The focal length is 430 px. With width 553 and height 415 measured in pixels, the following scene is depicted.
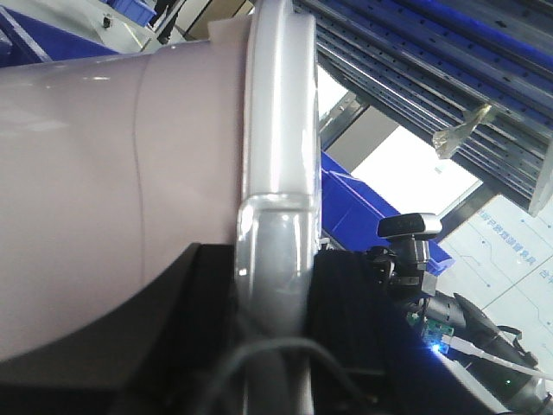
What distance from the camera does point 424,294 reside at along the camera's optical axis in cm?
49.0

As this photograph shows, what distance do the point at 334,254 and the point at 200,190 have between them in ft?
0.13

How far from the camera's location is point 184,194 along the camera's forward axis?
0.12 metres

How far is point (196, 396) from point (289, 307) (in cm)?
2.9

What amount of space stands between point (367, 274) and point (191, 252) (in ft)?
0.14

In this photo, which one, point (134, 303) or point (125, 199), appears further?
point (125, 199)

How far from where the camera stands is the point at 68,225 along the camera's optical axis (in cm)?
11.9

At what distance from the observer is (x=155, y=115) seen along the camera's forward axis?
0.12 m

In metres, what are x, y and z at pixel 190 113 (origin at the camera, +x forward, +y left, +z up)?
(0.117, 0.021, 0.021)

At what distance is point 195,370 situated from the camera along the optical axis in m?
0.07

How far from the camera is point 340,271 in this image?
100 mm

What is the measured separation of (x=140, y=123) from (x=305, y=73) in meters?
0.05

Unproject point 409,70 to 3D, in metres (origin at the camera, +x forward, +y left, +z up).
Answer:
(0.765, -0.250, 0.210)

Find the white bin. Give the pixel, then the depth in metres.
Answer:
(104,165), 0.120 metres

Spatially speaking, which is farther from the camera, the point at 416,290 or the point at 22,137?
the point at 416,290

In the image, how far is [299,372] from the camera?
9.4 centimetres

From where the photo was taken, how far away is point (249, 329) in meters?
0.10
